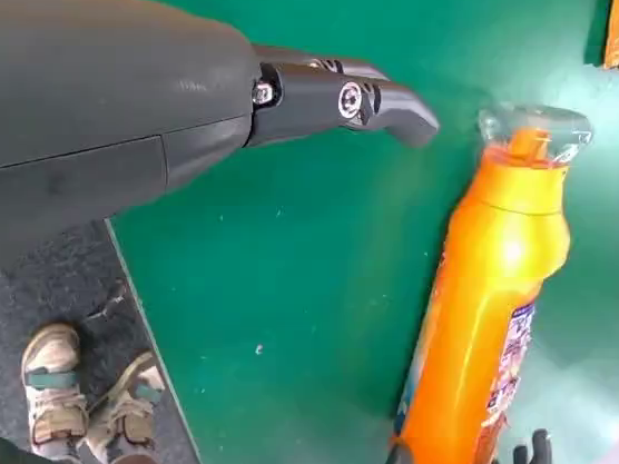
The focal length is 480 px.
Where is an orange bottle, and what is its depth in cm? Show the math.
Position in the image: (482, 321)
Edge pixels: (430, 296), (531, 324)
Apparent span = sqrt((531 - 430)^2 + (324 - 296)^2) = 105 px
True span: about 6.8 cm
Depth = focal length * true span / apparent span = 480 * 6.8 / 105 = 31.1 cm
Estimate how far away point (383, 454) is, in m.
0.418
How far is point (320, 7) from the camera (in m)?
0.212
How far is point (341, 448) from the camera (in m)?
0.379
